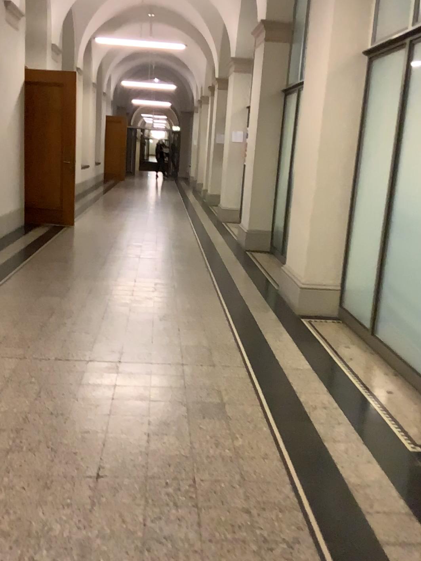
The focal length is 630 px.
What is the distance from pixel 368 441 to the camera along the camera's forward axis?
123 inches

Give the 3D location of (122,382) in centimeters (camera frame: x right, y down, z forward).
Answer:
(-51, 59, 365)

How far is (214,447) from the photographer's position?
293 cm

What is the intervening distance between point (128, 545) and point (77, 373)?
168 cm

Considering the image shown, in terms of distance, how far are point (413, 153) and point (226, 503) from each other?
2679 millimetres

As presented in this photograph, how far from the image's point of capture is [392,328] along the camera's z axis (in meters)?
4.42

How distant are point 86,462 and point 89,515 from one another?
0.40 meters

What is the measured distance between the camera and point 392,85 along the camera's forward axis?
4460 millimetres

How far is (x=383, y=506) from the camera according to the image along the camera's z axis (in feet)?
8.24

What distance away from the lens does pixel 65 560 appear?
80.8 inches

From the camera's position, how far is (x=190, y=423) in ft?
10.4

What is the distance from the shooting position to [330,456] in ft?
9.53

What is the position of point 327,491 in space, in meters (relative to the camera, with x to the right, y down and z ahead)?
(0.48, 0.87, 2.60)

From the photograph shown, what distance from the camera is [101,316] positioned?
16.1 feet

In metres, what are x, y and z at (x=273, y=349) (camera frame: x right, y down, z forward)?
(0.45, 0.49, 4.46)
